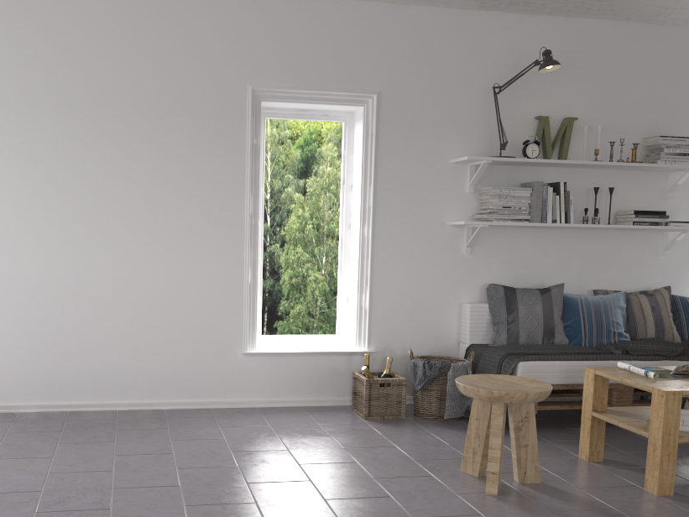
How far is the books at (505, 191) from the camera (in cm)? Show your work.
Edge pixels: (478, 190), (531, 190)
Real span ≈ 35.6 cm
Span in the image = 531 - 478 = 53 px
Focal length ≈ 740 px
Distance = focal length * real span / span in the image = 740 * 35.6 / 53 = 497.1 cm
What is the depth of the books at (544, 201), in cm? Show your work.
Edge pixels: (546, 184), (544, 222)
Real span ≈ 25.8 cm
Span in the image = sqrt((546 - 544)^2 + (222 - 184)^2) = 38 px
Distance = focal length * real span / span in the image = 740 * 25.8 / 38 = 502.4 cm
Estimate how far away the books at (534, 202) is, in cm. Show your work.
Edge pixels: (532, 181), (532, 222)
Real span ≈ 27.6 cm
Span in the image = 222 - 181 = 41 px
Distance = focal length * real span / span in the image = 740 * 27.6 / 41 = 498.1 cm
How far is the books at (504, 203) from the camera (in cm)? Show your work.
Edge pixels: (478, 202), (530, 203)
Real span ≈ 34.3 cm
Span in the image = sqrt((530 - 478)^2 + (203 - 202)^2) = 52 px
Distance = focal length * real span / span in the image = 740 * 34.3 / 52 = 488.1 cm
